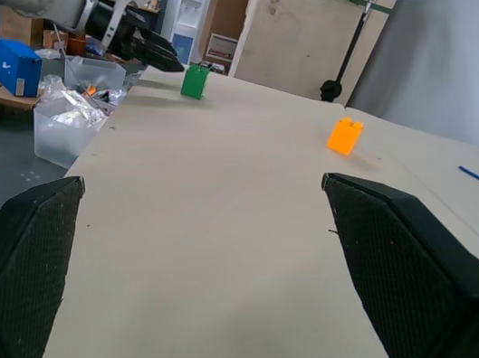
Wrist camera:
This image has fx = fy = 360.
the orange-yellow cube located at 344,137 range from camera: 47.6 cm.
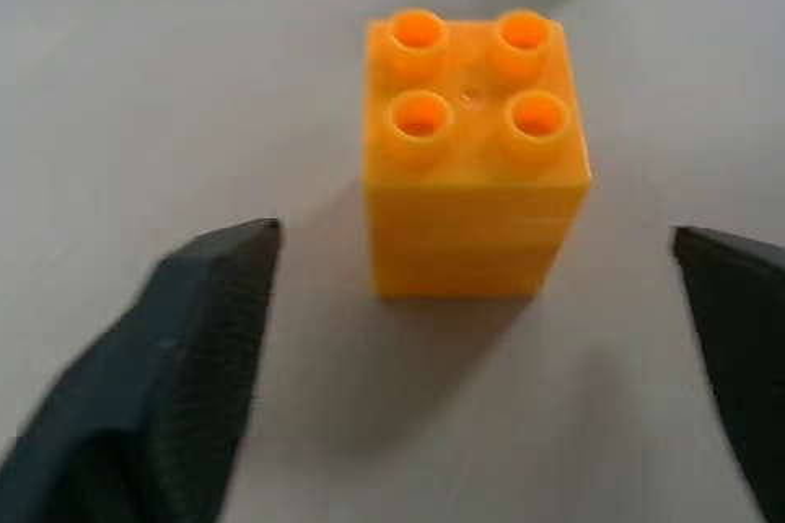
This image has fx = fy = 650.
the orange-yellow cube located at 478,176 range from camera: 8.7 cm.
